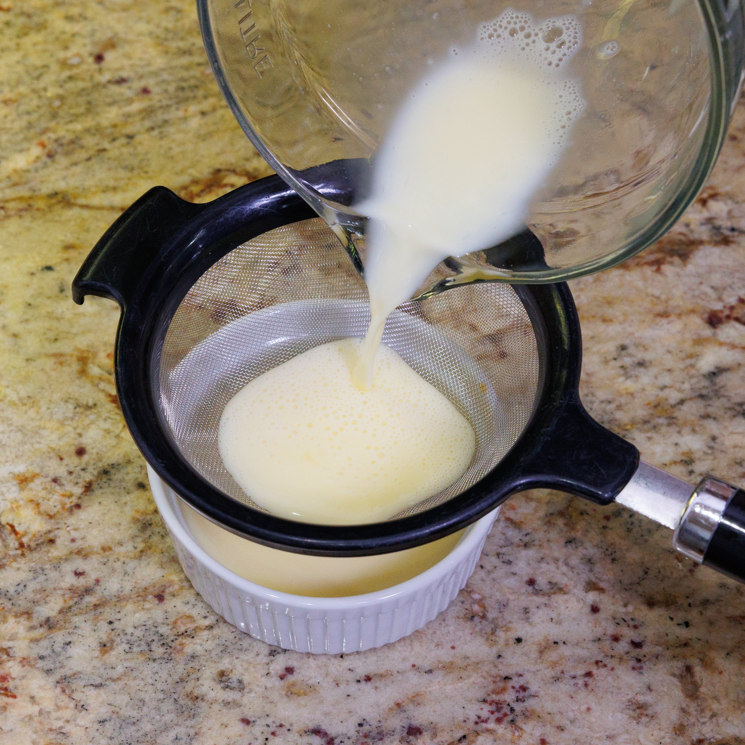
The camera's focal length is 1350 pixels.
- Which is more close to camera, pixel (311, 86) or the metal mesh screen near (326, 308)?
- Pixel (311, 86), it seems.
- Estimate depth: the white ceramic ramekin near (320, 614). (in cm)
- Maybe 32.5 cm.
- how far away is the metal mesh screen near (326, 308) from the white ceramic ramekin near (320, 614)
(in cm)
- I get 10.9 cm.
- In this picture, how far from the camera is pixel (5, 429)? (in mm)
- I'd say 381 mm.
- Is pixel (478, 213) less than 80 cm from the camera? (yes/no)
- yes
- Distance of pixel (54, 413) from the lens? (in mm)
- Around 386 mm.
